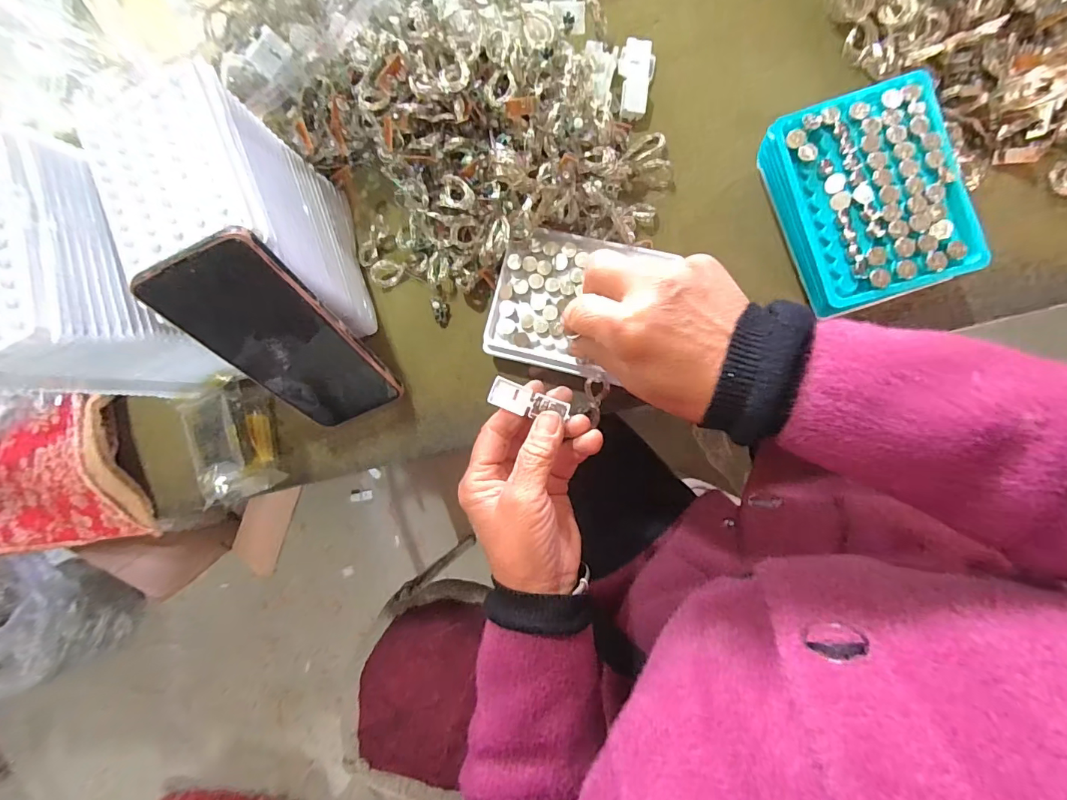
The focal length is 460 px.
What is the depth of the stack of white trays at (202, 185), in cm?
33.6
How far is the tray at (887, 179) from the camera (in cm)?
31.8
